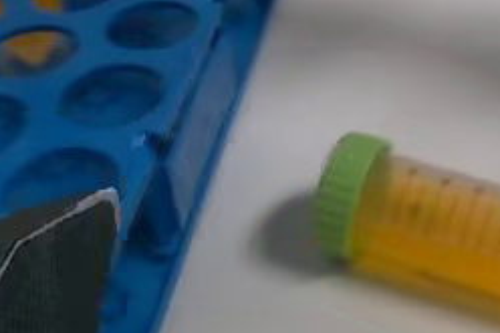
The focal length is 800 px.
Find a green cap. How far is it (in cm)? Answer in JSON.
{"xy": [353, 158], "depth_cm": 21.7}
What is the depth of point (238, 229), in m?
0.238
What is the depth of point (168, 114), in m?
0.212
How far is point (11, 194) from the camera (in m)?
0.194
